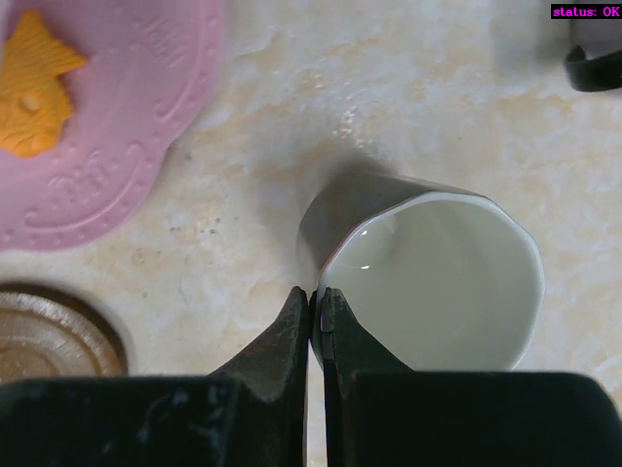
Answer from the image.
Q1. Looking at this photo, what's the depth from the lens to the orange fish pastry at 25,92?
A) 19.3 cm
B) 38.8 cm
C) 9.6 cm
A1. A

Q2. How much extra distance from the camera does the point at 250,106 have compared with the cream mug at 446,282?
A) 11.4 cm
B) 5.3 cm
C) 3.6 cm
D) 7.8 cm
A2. C

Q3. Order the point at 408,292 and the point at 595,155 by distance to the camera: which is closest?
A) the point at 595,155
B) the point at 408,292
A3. B

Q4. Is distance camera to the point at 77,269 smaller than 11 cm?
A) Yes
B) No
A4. B

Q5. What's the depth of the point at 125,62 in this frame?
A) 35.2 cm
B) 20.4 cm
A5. B

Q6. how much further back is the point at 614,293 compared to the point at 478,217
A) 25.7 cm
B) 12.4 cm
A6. B

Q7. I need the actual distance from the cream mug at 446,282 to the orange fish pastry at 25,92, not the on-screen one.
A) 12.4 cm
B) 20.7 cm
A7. B

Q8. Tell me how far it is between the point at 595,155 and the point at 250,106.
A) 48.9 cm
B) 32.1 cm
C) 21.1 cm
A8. C

